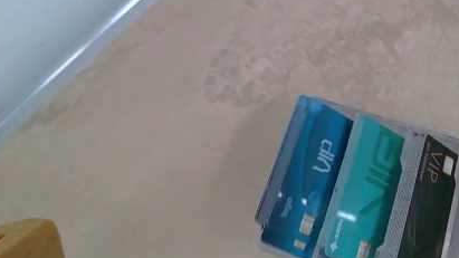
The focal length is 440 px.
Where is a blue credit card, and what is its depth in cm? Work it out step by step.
Pixel: (296, 199)
Endpoints: (280, 248), (325, 104)
Size in pixels = sqrt((325 - 280)^2 + (248 - 104)^2) = 151 px
Real size: about 9.3 cm
Distance from the camera = focal length * real size / size in pixels = 440 * 9.3 / 151 = 27.1 cm
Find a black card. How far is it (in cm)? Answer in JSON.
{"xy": [432, 198], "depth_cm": 26.5}
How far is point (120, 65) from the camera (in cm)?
44.8
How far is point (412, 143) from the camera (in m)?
0.273
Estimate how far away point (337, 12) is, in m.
0.401
